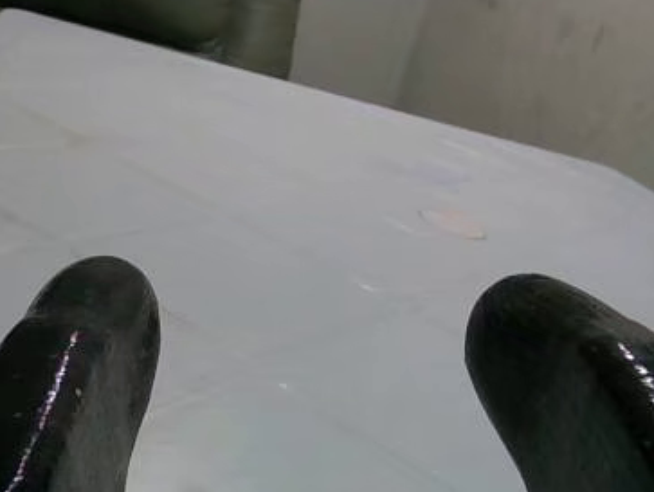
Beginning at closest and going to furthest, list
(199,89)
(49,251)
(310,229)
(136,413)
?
1. (136,413)
2. (49,251)
3. (310,229)
4. (199,89)

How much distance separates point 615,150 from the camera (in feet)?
3.386

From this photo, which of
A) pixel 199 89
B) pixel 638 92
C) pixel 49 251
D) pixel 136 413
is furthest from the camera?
pixel 638 92

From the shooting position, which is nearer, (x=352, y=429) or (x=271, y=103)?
(x=352, y=429)

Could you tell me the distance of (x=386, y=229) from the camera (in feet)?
1.542

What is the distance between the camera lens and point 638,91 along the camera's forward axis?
1014mm

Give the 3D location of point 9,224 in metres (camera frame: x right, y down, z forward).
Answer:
(-0.142, -0.010, 0.314)

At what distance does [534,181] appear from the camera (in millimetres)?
779

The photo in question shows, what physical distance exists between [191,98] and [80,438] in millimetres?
599

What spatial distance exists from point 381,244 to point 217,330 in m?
0.173

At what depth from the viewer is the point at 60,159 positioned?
40.4 cm

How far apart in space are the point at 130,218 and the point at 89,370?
30.4 centimetres

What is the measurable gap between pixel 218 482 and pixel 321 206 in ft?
0.915

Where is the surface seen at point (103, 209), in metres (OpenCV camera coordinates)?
(-0.114, -0.018, 0.361)

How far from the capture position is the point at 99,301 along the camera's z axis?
0.282 ft

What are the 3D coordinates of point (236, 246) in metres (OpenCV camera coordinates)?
(-0.048, 0.000, 0.374)

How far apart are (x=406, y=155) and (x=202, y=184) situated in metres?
0.294

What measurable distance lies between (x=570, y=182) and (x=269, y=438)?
65.3 centimetres

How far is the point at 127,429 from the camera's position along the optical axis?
3.42 inches

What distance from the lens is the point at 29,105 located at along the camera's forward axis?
47.4 centimetres

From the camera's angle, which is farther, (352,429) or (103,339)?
(352,429)

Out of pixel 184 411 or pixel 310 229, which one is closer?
pixel 184 411

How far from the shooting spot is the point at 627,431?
0.070 metres
